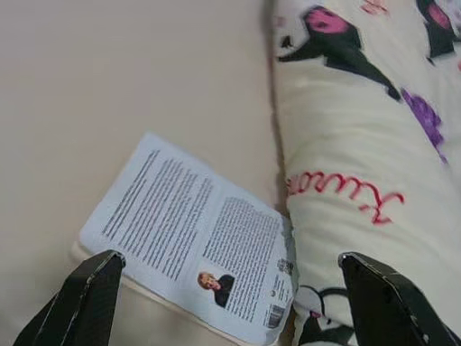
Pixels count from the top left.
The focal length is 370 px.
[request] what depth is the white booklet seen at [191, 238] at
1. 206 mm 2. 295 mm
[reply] 2. 295 mm
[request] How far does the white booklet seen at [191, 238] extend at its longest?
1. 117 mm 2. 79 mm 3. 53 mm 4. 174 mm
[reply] 4. 174 mm
